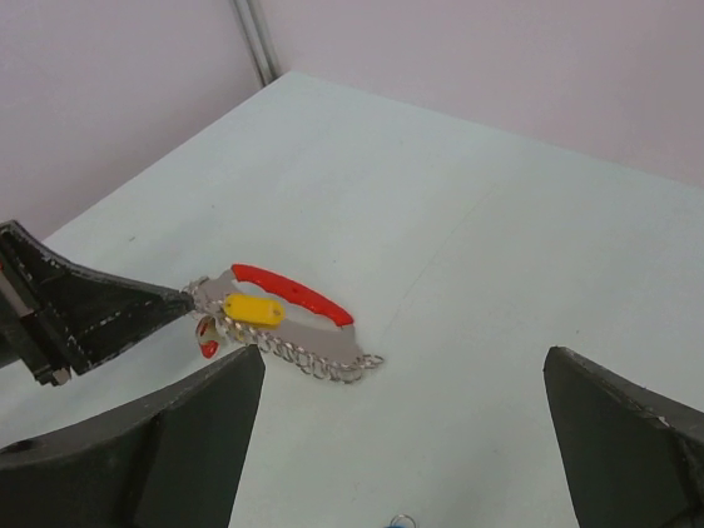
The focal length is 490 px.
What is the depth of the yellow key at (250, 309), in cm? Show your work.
True span ≈ 4.7 cm
Opposite edges: (225, 305), (284, 316)
Apparent span = √((284 − 225)² + (316 − 305)²) = 60 px
Distance from the camera = focal length × true span ÷ apparent span = 490 × 4.7 ÷ 60 = 38.4 cm
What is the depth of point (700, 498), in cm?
7.2
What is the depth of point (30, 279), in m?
0.291
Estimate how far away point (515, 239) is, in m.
0.487
